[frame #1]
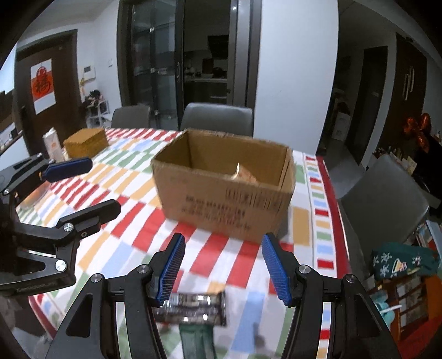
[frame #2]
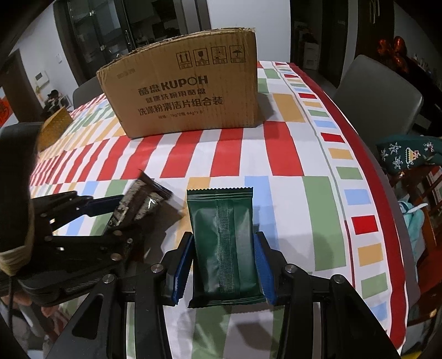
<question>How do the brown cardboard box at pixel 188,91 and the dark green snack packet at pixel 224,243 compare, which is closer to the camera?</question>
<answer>Looks like the dark green snack packet.</answer>
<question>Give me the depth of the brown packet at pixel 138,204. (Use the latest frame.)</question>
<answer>150 millimeters from the camera.</answer>
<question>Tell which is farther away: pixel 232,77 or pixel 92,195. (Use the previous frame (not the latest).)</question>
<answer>That's pixel 232,77.</answer>
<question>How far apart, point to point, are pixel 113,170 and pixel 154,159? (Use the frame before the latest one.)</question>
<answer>Best guess: 356 millimeters.</answer>
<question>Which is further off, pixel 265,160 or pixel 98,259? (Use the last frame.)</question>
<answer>Pixel 265,160, it's more distant.</answer>
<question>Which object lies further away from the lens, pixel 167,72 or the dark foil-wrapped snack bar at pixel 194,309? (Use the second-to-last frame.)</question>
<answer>Pixel 167,72 is further away.</answer>
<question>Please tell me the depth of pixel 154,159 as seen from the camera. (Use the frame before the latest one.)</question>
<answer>I'd estimate 270 millimeters.</answer>
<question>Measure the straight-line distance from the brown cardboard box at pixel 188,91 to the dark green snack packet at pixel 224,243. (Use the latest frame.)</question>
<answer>About 197 millimeters apart.</answer>
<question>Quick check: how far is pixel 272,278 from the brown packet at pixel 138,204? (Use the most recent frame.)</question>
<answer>About 134 millimeters.</answer>
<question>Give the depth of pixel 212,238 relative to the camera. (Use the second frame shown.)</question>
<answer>It's about 118 millimeters away.</answer>
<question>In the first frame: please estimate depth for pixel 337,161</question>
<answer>Around 2146 millimeters.</answer>
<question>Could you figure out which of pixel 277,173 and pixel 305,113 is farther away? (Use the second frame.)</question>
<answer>I think pixel 305,113.</answer>
